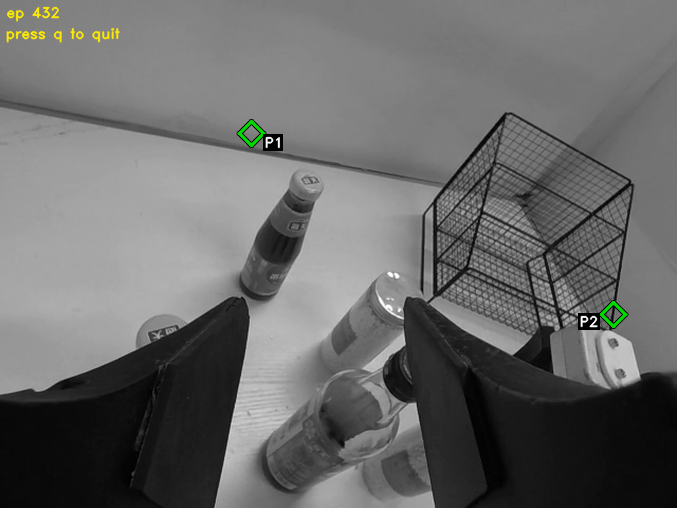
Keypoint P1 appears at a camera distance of 0.681 m.
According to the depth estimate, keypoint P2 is 0.652 m from the camera.
